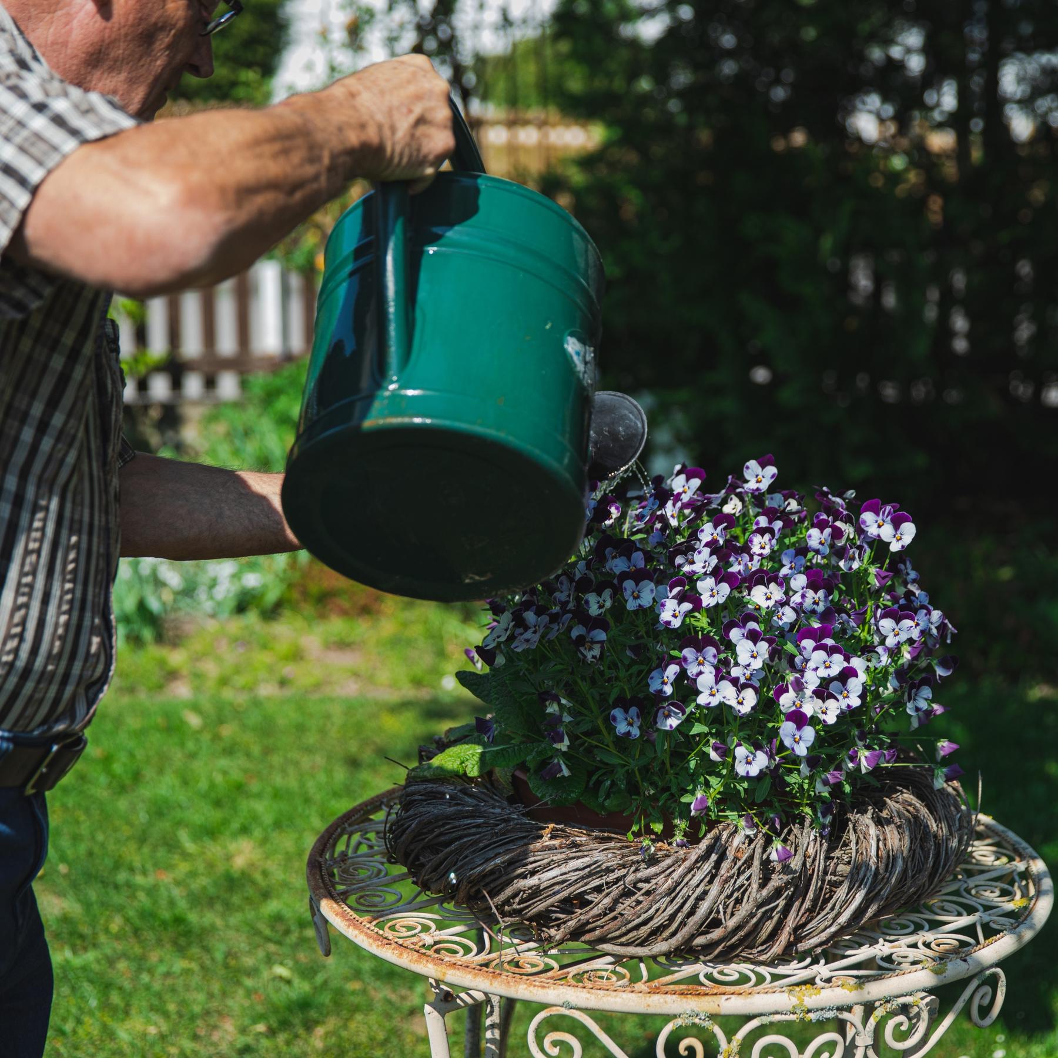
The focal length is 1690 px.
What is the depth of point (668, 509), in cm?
147.3
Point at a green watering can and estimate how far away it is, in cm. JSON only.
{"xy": [456, 391], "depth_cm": 116.8}
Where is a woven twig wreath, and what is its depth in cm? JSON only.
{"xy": [690, 878], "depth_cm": 129.7}
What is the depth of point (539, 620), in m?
1.398
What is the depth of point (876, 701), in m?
1.391
